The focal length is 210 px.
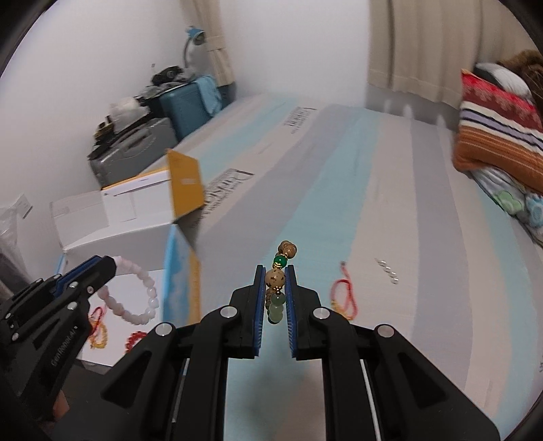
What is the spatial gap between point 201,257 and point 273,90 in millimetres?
1114

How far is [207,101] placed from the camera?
3.364ft

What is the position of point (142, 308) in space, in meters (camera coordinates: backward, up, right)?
(-0.328, -0.174, -0.270)

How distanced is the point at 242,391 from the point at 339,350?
0.282 metres

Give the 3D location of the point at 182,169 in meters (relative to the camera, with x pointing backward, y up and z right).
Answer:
(-0.373, 0.103, -0.188)

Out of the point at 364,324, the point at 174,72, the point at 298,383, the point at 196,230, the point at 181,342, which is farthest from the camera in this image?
the point at 174,72

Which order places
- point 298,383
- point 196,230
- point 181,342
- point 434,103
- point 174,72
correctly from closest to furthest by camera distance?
point 181,342 < point 298,383 < point 196,230 < point 434,103 < point 174,72

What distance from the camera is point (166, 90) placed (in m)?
0.846

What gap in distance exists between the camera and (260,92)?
1.130 m

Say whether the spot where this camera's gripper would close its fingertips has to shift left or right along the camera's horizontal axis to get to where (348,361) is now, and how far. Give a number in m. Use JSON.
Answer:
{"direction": "right", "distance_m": 0.021}

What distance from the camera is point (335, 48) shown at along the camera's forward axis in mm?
774

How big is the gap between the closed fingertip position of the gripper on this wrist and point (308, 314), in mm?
51

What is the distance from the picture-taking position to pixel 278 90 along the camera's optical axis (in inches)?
42.57

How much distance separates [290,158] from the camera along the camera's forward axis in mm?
676

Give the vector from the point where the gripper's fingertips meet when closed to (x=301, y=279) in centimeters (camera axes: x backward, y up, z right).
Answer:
(-23.1, -6.5, 4.2)

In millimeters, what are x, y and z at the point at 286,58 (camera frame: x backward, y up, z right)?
(-914, 915, 49)

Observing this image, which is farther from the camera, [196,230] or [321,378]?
[196,230]

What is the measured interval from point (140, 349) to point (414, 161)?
825 mm

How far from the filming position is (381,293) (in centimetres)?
32.0

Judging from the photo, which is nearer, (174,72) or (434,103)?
(434,103)

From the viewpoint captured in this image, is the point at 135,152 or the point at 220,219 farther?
the point at 135,152

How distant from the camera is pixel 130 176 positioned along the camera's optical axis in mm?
774

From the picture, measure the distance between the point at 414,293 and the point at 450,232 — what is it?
232mm

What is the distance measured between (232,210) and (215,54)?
3.478 ft

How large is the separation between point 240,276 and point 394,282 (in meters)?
0.287

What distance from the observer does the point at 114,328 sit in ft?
0.956

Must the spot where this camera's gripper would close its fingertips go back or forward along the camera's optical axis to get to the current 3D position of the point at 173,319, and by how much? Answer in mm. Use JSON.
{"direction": "forward", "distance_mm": 97}
